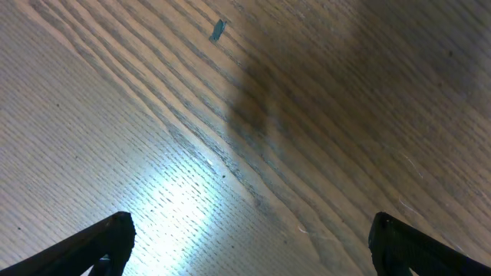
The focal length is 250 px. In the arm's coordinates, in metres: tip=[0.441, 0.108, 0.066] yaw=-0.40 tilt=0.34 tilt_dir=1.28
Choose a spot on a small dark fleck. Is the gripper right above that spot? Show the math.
Small dark fleck: at (219, 29)
Where the gripper would land: (250, 172)
Offset right in the image ≈ -0.022 m
Offset up in the image ≈ 0.097 m
Image right, in the arm's axes = (cos(yaw), sin(yaw)) = (cos(-0.40), sin(-0.40)) = (0.921, -0.389)
Image up, in the arm's axes = (-sin(yaw), cos(yaw)) = (0.389, 0.921)
Move = offset right × image right + offset up × image up = -0.022 × (0.921, -0.389) + 0.097 × (0.389, 0.921) = (0.017, 0.098) m
Goal = tip + move = (0.441, 0.108) + (0.017, 0.098) = (0.458, 0.206) m
Length of the move = √(0.017² + 0.098²) = 0.099 m
Lined up (within 0.02 m)? 0.099 ≥ 0.02, so no
